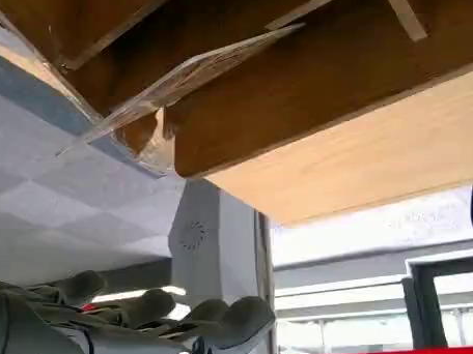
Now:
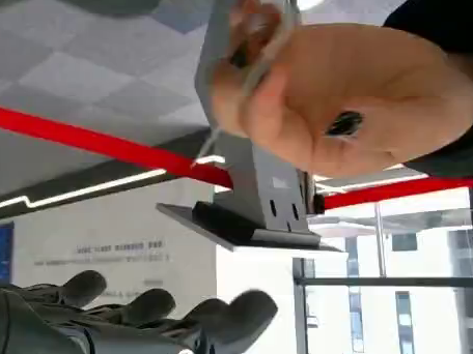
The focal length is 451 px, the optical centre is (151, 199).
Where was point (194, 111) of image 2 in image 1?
[156, 243]
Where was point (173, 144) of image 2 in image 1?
[133, 269]
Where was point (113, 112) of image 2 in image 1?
[74, 237]
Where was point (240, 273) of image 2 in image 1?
out of view
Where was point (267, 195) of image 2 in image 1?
out of view
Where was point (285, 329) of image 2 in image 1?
out of view
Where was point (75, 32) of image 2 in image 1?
[49, 168]
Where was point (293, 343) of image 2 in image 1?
out of view
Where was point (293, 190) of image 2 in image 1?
out of view
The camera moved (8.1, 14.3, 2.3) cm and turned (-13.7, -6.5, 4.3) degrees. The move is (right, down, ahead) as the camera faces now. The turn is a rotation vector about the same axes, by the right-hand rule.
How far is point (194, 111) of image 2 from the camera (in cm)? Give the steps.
Match in image 1: (156, 243)
Lens distortion: small
Without the rotation = (156, 243) rotated by (13.7, 6.5, -4.3) degrees = (207, 132)
Disparity in y = 132 - 111 = 21 px
Pixels from centre = 132 - 199 = -67 px
Depth = (focal length * move down - pixels from centre * move ahead) / disparity = (451 * 14.3 - (-67) * 2.3) / 21 = (6449.3 - (-154.1)) / 21 = 6603.4 / 21 = 314.4 cm
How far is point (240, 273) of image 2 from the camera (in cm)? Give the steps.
Match in image 1: out of view, so can't triangulate
Depth by eye: about 345.4 cm
